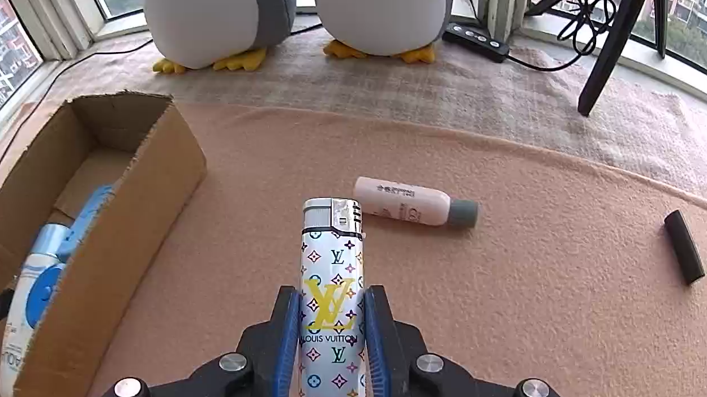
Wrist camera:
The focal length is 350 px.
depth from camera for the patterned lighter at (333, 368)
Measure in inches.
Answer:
4.0 inches
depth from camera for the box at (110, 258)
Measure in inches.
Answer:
6.7 inches
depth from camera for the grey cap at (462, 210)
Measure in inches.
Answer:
7.2 inches
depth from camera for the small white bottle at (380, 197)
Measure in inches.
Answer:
7.6 inches
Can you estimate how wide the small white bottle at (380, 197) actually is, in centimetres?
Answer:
2.0 centimetres
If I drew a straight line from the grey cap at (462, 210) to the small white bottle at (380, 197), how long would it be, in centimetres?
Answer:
4.6 centimetres
